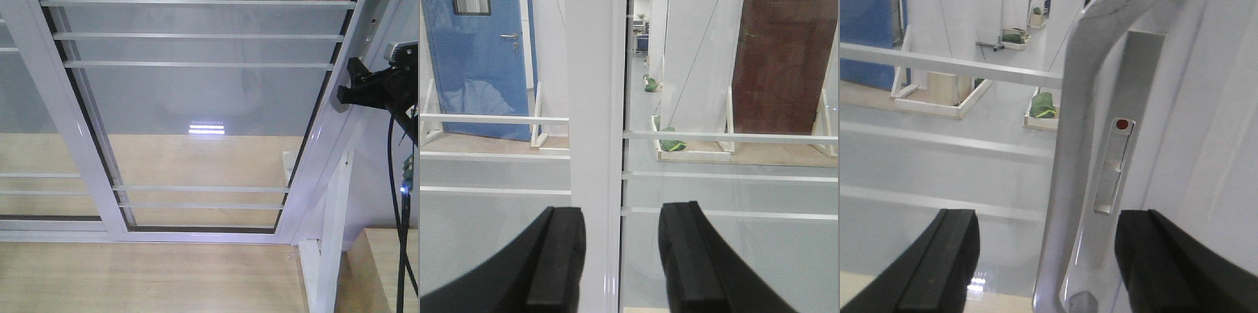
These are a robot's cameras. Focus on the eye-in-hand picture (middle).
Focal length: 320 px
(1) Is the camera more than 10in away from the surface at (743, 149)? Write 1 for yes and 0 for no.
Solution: 1
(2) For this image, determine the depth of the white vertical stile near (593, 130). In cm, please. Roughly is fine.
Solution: 47cm
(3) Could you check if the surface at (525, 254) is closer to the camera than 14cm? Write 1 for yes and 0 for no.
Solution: 1
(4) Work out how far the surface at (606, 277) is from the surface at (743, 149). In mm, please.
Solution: 312mm
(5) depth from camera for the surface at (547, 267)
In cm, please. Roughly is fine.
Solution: 8cm
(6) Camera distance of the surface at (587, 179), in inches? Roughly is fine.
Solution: 19in
